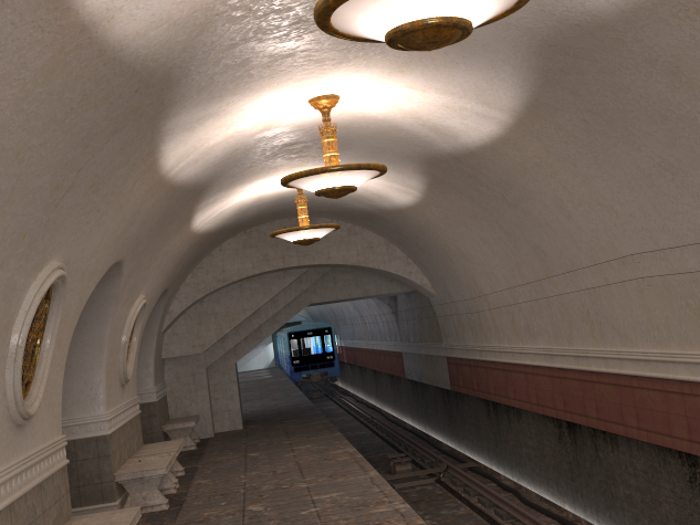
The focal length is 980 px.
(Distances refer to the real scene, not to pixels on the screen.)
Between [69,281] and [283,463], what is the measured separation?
6.83 metres

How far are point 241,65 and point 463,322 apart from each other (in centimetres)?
1086

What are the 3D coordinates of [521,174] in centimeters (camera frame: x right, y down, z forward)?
(180, -93, 1020)

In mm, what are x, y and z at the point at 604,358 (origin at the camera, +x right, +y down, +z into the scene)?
(2806, 1061, 10754)

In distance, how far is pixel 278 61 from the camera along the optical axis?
7.54 m

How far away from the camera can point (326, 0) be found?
13.6 feet

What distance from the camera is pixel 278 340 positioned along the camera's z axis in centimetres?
5447

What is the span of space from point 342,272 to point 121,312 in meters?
9.47

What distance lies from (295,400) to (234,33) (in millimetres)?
21126

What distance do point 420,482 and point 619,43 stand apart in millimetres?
12435

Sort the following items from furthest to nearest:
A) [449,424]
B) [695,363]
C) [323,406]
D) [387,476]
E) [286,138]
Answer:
[323,406] > [449,424] > [387,476] > [286,138] > [695,363]

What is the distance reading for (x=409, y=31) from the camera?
13.8ft

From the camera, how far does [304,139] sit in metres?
11.1

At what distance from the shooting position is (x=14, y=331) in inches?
272

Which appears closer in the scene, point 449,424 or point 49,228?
point 49,228

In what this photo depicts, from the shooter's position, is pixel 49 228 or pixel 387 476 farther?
pixel 387 476

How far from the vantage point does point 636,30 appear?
20.1 feet

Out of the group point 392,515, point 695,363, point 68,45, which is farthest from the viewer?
point 392,515

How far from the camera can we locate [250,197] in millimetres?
14411

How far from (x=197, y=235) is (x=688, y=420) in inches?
326

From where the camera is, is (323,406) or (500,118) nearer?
(500,118)

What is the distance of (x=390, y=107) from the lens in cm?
968

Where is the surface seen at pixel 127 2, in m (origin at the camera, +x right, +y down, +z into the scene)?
(-1.11, -1.30, 4.91)
